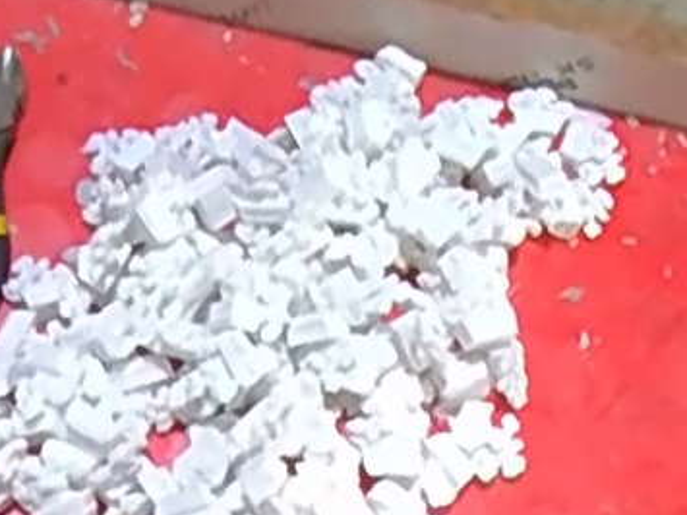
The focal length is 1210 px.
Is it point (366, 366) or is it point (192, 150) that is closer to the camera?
point (366, 366)

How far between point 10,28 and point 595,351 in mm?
295

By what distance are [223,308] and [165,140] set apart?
0.09 meters

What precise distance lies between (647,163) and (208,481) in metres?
0.25

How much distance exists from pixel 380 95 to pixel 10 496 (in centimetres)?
23.5

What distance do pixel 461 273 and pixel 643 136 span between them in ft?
0.44

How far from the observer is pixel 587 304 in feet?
1.71

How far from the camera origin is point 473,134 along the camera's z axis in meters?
0.52

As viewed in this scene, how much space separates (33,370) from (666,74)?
30.5 cm

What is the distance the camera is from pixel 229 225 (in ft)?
1.64

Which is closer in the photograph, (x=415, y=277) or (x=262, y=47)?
(x=415, y=277)

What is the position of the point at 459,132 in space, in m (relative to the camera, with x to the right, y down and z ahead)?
(0.048, -0.052, 0.522)

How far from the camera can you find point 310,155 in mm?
489

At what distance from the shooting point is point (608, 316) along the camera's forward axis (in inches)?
20.52

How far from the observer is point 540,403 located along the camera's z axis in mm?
491

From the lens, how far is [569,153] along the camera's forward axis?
548 millimetres

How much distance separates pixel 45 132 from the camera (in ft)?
1.71

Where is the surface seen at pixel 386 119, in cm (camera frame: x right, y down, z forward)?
(1.7, -5.8, 51.6)

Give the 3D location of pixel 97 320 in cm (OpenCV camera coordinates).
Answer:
(-9.6, 2.5, 46.7)

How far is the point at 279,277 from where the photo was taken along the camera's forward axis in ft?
1.53

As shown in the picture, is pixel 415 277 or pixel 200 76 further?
pixel 200 76
